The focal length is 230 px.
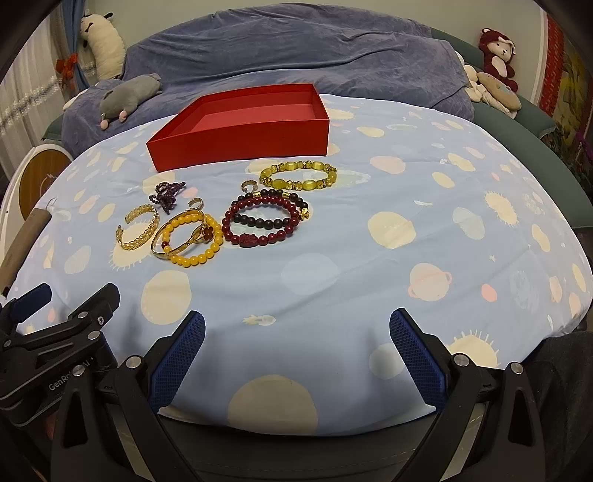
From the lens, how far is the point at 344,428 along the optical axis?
0.340ft

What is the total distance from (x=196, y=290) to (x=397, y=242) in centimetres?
16.9

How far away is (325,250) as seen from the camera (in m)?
0.183

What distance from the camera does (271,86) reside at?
1.254ft

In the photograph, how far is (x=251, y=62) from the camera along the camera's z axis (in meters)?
0.946

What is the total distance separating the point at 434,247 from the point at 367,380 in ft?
0.425

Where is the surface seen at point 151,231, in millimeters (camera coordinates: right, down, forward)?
(-152, -19, 203)

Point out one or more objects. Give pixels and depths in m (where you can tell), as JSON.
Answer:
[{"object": "blue blanket", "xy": [297, 48]}, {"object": "grey plush toy", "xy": [129, 95], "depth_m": 0.719}]

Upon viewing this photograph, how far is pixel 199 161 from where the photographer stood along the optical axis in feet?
0.884

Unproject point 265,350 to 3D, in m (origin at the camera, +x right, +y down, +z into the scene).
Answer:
(-0.020, 0.064, 0.135)

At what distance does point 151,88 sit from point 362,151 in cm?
132.6

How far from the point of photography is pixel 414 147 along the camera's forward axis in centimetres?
29.9

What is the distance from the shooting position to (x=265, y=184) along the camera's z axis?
0.235 metres

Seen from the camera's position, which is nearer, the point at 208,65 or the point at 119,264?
the point at 119,264

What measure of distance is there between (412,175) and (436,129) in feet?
0.780

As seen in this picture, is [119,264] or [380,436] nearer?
[380,436]

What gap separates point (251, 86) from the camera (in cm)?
77.9
